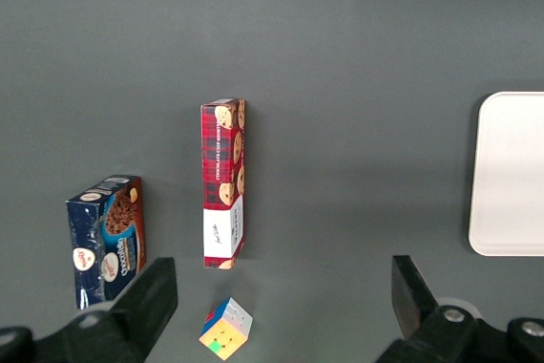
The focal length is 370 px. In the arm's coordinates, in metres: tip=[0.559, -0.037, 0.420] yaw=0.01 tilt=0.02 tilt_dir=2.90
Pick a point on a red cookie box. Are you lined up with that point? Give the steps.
Red cookie box: at (221, 182)
Going straight down, the gripper lands at: (304, 129)
Error right in the image ≈ -0.108 m
Error up in the image ≈ -0.059 m
Image right, in the arm's axes = (cos(yaw), sin(yaw)) = (cos(0.01), sin(0.01)) = (1.000, 0.010)
Image up, in the arm's axes = (-sin(yaw), cos(yaw)) = (-0.010, 1.000)
Move = error right · image right + error up · image up = -0.108 · (1.000, 0.010) + (-0.059) · (-0.010, 1.000) = (-0.107, -0.060) m
New position = tip + move = (0.559, -0.037) + (-0.107, -0.060) = (0.452, -0.097) m
Length of the move = √((-0.107)² + (-0.060)²) = 0.123 m
Lined up (within 0.02 m)? 0.123 ≥ 0.02, so no
